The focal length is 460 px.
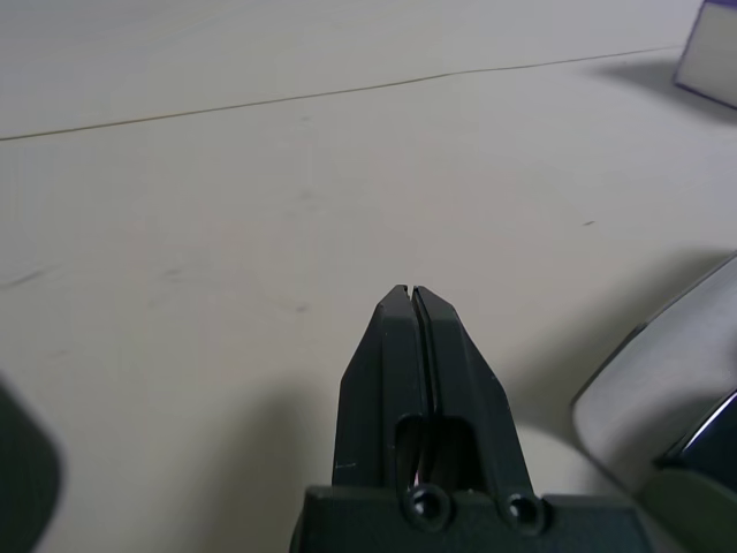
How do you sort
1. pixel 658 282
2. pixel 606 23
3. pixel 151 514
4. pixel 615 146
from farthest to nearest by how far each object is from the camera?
pixel 606 23 > pixel 615 146 > pixel 658 282 > pixel 151 514

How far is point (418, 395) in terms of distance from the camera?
8.2cm

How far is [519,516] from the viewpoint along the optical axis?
61 mm

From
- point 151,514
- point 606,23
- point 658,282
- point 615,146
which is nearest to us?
point 151,514

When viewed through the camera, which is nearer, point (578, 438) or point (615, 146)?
point (578, 438)

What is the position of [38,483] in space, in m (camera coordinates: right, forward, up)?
(-0.109, 0.150, -0.068)

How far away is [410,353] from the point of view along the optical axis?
92 millimetres

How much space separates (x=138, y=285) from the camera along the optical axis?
0.216 m

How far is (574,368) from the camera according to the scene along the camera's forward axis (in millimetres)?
178

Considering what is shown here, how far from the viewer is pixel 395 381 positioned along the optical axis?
0.085m

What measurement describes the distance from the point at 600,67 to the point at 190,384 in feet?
1.284

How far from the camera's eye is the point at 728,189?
0.809ft

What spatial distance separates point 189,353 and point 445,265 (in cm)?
12.4

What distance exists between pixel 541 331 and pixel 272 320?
116 mm

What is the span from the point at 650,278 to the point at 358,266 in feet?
0.441

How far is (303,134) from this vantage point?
315 millimetres

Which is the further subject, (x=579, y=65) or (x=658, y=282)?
(x=579, y=65)

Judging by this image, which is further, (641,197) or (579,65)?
(579,65)

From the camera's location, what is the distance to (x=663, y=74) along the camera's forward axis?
35.6 centimetres

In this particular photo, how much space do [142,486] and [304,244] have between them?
5.08 inches

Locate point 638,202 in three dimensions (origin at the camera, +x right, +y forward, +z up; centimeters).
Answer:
(14.7, 24.5, 4.2)

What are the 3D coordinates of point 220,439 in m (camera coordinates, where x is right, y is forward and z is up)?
(-0.054, 0.165, -0.059)

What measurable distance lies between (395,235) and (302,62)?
24.4 centimetres
